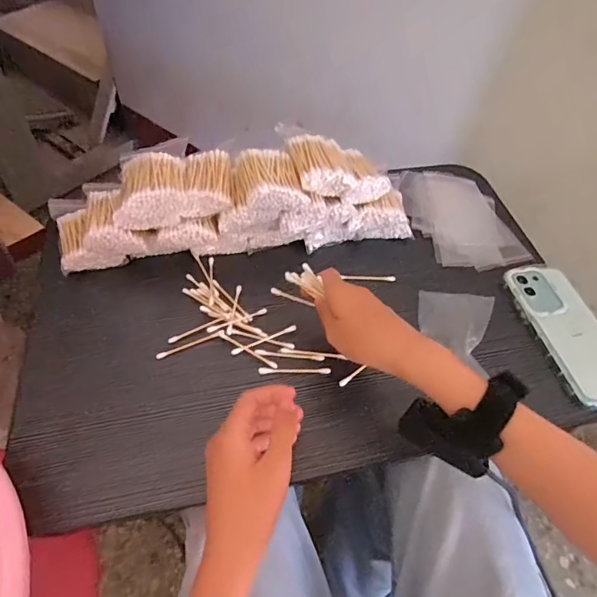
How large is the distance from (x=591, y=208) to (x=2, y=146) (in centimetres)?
120.6

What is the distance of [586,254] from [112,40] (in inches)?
45.85

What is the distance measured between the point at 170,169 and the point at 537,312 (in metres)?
0.420

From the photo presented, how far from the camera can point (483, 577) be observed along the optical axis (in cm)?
36.6

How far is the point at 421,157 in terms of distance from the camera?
2.364 ft

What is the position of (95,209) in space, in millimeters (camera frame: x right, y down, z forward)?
(-220, -97, 469)

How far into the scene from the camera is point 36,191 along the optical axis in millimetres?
1099

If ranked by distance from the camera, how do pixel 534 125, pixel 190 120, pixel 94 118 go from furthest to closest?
pixel 94 118 > pixel 190 120 > pixel 534 125

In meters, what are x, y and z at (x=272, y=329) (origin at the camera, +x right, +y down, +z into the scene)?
(-0.028, 0.033, 0.452)

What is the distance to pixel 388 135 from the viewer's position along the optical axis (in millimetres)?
742

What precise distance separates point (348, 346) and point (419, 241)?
243 mm

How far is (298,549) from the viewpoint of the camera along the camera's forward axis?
15.06 inches

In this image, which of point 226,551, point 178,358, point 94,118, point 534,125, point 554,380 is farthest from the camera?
point 94,118

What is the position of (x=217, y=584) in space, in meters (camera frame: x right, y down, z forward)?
(-0.049, 0.173, 0.262)

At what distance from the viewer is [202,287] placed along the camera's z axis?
1.550ft

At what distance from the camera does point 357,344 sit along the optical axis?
0.339 metres

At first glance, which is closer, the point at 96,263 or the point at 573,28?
the point at 96,263

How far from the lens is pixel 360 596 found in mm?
608

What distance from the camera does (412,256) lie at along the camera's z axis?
0.530 meters

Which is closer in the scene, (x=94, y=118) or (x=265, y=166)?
(x=265, y=166)

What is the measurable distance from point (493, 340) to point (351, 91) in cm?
50.8

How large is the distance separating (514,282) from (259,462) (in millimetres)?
355

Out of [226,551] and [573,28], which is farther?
[573,28]
